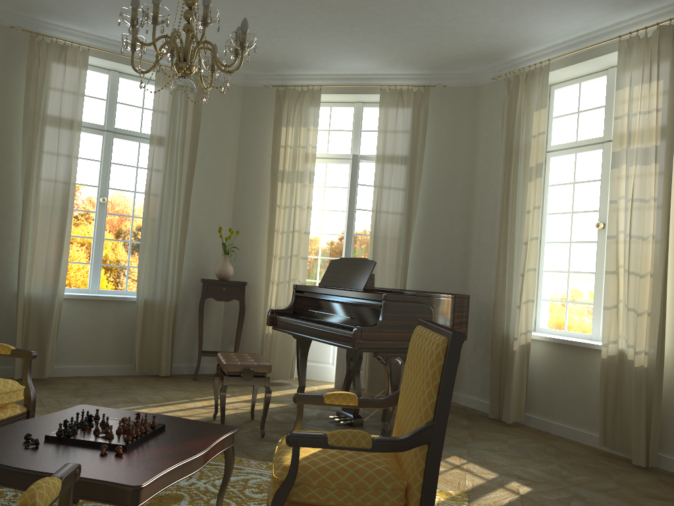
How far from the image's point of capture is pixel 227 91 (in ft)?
23.1

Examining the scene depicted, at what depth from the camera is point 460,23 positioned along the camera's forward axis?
17.1ft

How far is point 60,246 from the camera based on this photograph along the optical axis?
5.84m

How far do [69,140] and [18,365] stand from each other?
2285 millimetres

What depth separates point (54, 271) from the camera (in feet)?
19.1

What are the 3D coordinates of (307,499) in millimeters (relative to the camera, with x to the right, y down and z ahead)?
(-106, 874, 2070)

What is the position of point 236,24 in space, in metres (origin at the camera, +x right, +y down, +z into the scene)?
(-0.97, -2.20, 5.62)

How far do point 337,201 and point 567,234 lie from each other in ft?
8.84

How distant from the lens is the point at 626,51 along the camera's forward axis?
15.8 ft

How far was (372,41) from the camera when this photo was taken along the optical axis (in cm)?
577

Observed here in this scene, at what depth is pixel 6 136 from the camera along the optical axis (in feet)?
19.1

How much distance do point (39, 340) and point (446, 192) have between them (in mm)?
4504

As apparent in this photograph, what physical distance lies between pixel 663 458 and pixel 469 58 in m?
4.05

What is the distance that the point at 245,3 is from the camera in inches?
203

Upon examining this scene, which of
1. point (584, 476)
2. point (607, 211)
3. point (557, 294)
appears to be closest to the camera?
point (584, 476)

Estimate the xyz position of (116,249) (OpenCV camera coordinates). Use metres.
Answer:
(-2.52, -0.04, 6.69)

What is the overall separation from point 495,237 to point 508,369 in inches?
54.0

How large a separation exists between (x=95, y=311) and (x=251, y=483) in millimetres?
3607

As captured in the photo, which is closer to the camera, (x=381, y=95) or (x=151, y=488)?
(x=151, y=488)

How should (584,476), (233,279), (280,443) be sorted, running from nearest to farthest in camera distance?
(280,443) < (584,476) < (233,279)

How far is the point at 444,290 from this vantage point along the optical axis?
6452 mm

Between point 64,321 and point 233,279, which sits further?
point 233,279

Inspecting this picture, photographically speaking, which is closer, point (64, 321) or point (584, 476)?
point (584, 476)
